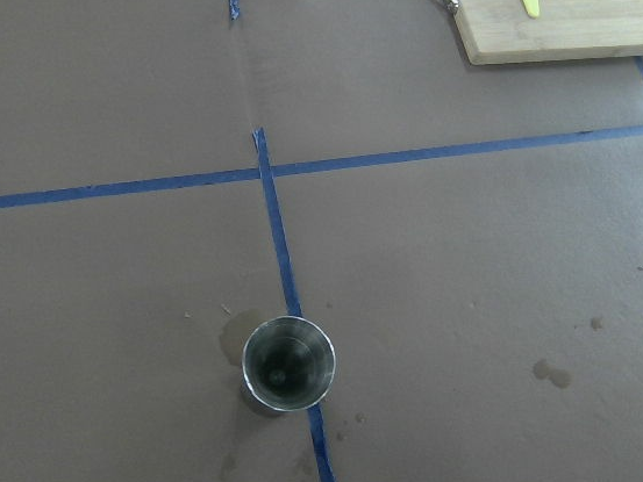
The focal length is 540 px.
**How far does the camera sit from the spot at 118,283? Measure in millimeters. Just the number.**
389

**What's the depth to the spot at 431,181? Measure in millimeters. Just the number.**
461

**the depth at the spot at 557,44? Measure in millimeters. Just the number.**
518

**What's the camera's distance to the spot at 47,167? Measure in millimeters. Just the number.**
410

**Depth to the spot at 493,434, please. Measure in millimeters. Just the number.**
395

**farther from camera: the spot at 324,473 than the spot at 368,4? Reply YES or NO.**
NO

